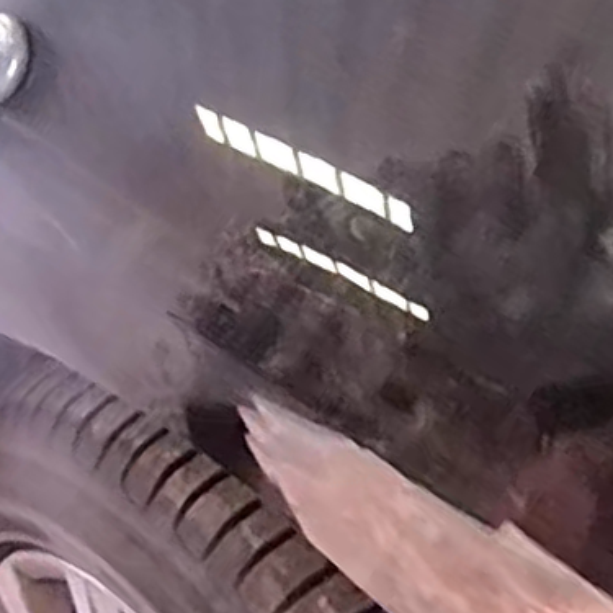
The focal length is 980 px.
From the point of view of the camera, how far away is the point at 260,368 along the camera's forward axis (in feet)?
0.999

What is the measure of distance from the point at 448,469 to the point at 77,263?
0.202 m

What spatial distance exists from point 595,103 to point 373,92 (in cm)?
17.8

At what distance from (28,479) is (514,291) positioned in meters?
0.333

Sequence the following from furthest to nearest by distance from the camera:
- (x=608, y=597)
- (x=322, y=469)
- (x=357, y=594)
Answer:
(x=357, y=594), (x=322, y=469), (x=608, y=597)

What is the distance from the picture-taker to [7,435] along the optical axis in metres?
0.534

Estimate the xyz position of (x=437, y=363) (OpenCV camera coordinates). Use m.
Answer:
(0.034, 0.014, 0.277)

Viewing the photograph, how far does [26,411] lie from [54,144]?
0.181 metres

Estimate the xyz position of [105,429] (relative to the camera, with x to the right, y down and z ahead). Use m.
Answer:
(-0.096, 0.057, 0.469)

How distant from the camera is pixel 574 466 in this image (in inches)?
10.51

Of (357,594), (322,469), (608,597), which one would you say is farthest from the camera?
(357,594)

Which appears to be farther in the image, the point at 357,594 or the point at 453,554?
the point at 357,594

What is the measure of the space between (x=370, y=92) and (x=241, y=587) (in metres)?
0.212

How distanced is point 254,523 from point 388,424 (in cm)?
14.7

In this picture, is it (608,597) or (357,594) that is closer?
(608,597)

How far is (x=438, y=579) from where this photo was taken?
11.46 inches

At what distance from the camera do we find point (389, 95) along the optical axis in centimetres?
43.4

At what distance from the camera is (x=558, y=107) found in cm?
26.8

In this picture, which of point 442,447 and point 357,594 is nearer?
point 442,447

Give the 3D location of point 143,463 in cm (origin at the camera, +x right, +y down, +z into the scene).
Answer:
(-7.4, 6.9, 44.8)

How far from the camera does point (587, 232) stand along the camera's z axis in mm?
264

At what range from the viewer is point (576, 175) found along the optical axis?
0.266 metres

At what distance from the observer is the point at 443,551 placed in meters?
0.286
